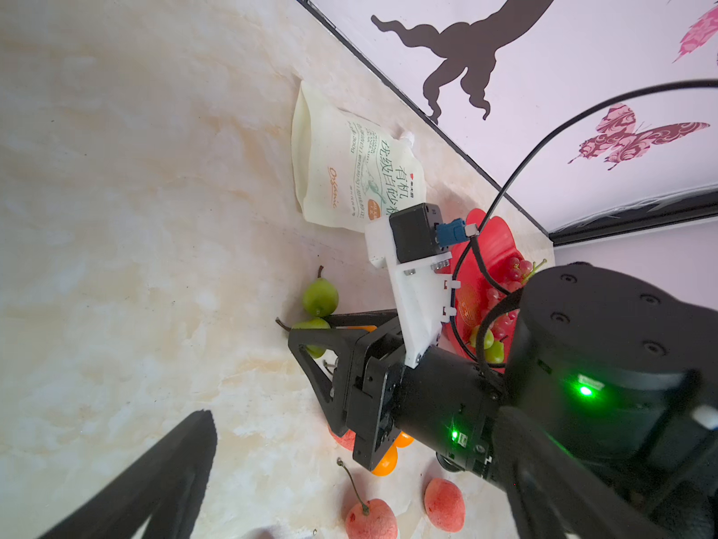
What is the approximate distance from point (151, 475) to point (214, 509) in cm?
17.8

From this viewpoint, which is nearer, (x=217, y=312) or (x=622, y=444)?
(x=622, y=444)

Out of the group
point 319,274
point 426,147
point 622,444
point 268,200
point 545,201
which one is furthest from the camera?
point 545,201

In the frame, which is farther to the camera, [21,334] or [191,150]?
[191,150]

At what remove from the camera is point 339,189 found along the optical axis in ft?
0.974

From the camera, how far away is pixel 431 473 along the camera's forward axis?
35.5 centimetres

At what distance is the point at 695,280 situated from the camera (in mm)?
646

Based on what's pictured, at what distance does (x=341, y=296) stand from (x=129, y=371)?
0.175 metres

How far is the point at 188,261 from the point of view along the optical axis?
8.46 inches

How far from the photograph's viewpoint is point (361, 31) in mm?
386

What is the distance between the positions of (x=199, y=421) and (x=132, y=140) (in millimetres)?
200

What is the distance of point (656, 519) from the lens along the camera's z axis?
12.7 centimetres

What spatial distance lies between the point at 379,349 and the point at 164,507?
13.4 centimetres

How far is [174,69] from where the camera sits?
0.225 metres

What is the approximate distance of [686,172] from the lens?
61.6 centimetres

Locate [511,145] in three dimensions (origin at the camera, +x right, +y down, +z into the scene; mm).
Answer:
(291, -222, 572)

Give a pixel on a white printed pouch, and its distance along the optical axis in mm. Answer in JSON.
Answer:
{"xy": [355, 178], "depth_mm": 327}

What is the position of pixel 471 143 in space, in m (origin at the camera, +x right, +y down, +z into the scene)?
(0.213, -0.224, 0.567)
